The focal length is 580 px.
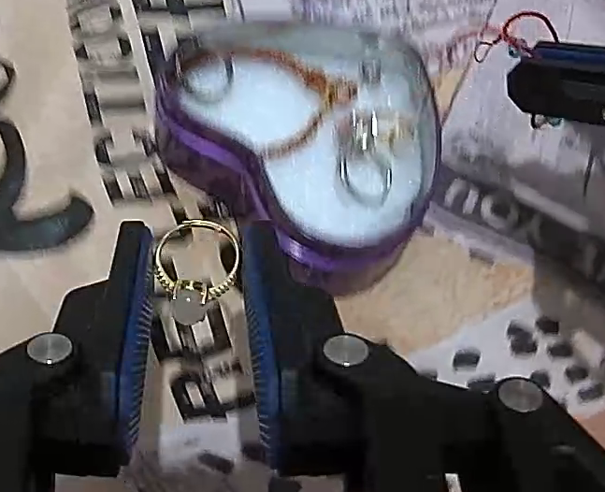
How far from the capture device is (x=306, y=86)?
20.1 centimetres

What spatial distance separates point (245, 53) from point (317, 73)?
0.03m

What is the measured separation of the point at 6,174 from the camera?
0.573ft

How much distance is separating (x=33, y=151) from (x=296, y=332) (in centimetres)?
13.3

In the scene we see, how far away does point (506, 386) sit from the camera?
0.08 metres

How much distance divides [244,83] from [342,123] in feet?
0.12

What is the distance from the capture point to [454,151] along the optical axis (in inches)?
9.09

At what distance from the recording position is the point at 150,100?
0.20 meters

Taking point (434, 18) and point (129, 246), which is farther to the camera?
point (434, 18)

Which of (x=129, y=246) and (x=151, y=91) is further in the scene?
(x=151, y=91)

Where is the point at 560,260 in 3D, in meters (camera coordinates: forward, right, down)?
(0.207, 0.099, 0.011)

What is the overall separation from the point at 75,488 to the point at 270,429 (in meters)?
0.08

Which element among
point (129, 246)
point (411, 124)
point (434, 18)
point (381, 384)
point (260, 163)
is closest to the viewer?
point (381, 384)

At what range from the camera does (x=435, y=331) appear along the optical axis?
7.38 inches

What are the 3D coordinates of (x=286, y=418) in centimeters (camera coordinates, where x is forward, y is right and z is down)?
(7.9, -0.1, 2.5)

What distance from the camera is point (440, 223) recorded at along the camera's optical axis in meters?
0.21

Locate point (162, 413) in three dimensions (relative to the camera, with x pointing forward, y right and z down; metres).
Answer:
(0.145, -0.035, 0.046)

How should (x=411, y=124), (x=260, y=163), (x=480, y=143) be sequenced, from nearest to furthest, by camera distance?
(x=260, y=163)
(x=411, y=124)
(x=480, y=143)

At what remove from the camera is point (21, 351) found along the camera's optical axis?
0.260 feet

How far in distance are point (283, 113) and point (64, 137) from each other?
0.08 meters

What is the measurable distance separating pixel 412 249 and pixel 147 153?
0.10 metres

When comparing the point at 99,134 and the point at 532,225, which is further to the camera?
the point at 532,225

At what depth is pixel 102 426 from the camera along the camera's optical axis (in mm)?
74
